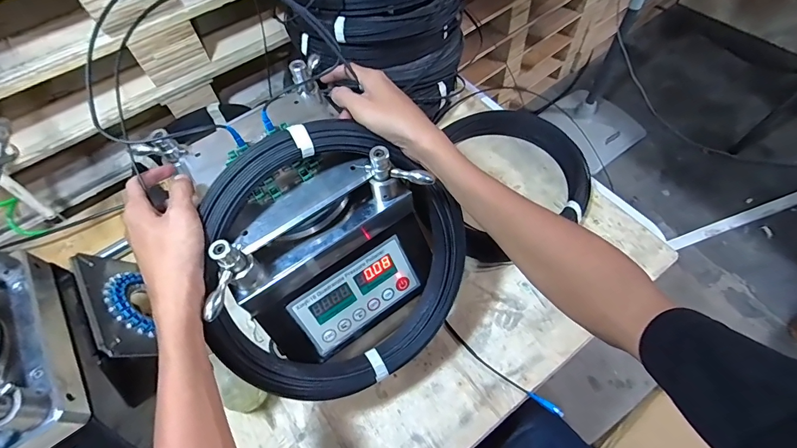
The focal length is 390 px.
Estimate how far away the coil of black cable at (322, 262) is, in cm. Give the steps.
Opposite edges: (331, 119), (331, 400)
Physical span: about 31.5 cm
Apparent span = 400 - 119 = 281 px
Depth = focal length * physical span / apparent span = 390 * 31.5 / 281 = 43.7 cm
